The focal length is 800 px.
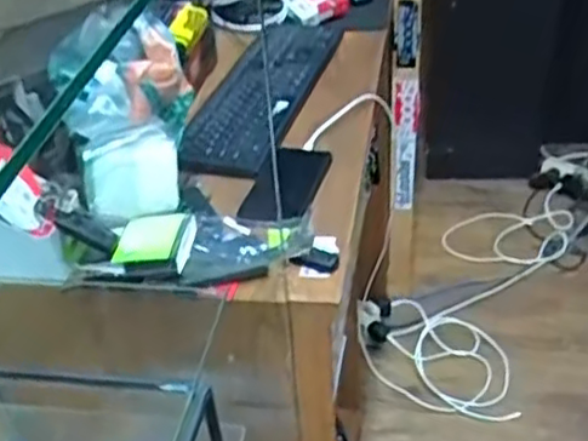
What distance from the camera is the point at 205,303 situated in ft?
2.743

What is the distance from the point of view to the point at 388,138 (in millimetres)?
1725

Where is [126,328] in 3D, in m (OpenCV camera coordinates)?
(-0.189, 0.123, 0.887)

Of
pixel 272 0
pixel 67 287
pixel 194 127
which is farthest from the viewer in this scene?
pixel 272 0

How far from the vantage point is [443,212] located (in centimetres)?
227.0

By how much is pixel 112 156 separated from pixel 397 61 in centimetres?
97.3

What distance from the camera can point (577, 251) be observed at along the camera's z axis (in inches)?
82.88

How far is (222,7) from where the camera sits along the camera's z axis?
60.53 inches

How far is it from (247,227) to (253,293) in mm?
79

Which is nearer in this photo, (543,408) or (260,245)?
(260,245)

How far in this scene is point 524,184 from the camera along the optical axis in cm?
238.0

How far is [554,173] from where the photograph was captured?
2389 millimetres

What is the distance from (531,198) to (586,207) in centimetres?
15.6

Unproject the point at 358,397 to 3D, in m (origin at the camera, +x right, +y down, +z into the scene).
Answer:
(0.135, 0.377, 1.655)

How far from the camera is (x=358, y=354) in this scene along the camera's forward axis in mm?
1706

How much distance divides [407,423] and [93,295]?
959 mm

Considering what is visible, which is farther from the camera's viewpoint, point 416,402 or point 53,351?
point 416,402

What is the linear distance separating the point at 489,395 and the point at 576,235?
670mm

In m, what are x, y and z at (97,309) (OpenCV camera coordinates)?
(-0.216, 0.099, 0.868)

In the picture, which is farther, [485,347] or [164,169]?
[485,347]

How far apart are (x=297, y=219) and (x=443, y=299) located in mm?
1083

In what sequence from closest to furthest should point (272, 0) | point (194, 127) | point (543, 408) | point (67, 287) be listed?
1. point (67, 287)
2. point (194, 127)
3. point (272, 0)
4. point (543, 408)

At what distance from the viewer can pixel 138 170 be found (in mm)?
883
